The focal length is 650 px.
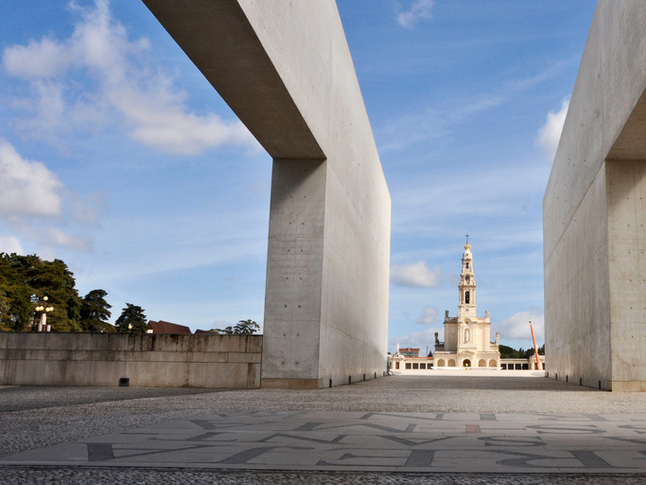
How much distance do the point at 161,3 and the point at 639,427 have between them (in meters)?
7.42

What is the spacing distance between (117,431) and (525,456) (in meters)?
3.45

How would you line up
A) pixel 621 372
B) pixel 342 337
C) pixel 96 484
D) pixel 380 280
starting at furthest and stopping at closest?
1. pixel 380 280
2. pixel 342 337
3. pixel 621 372
4. pixel 96 484

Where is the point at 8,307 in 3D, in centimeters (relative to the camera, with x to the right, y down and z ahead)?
(-1883, 387, 3880)

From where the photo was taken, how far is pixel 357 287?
20.5 m

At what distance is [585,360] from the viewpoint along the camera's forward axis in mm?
18432

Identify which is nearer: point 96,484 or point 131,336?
point 96,484

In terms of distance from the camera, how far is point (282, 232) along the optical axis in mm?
14407

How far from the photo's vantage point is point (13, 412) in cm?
752

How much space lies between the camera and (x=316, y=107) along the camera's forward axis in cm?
1348

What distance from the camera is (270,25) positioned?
32.5 ft

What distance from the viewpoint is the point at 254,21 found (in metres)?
9.06

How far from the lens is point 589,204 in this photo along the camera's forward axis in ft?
56.7

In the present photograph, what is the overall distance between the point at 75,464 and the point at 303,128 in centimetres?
965

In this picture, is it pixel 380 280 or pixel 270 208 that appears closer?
pixel 270 208

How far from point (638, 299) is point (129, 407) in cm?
1145

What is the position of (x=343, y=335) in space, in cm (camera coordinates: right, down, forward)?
(57, 255, 1773)

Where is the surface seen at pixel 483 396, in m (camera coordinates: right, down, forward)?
(3.03, 2.90, 12.22)

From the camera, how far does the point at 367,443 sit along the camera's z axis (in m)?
5.12

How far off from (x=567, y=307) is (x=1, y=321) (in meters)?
32.0

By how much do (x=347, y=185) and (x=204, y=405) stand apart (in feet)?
33.3

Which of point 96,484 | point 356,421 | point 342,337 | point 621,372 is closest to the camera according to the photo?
point 96,484
